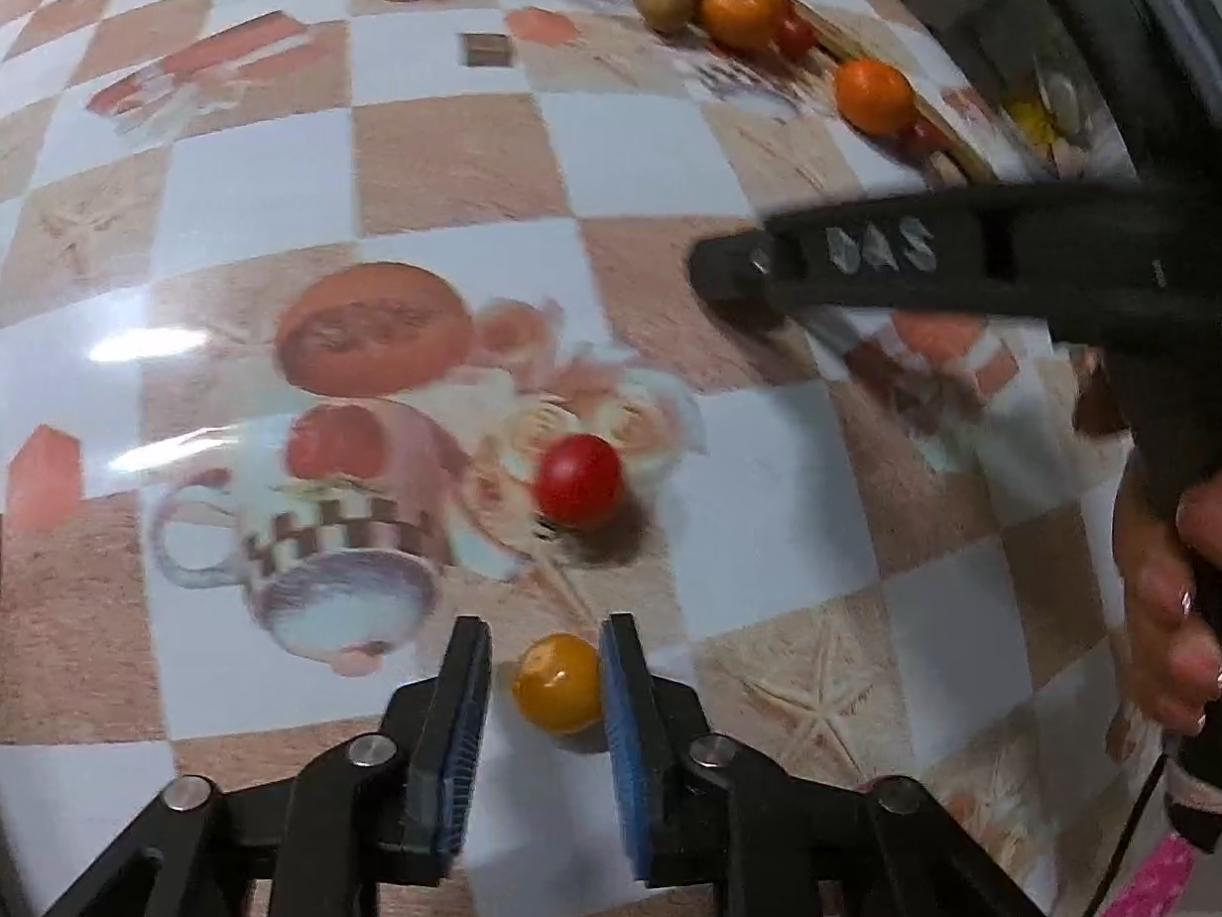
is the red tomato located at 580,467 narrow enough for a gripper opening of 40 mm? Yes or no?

yes

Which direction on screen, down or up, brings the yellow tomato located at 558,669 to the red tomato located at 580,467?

up

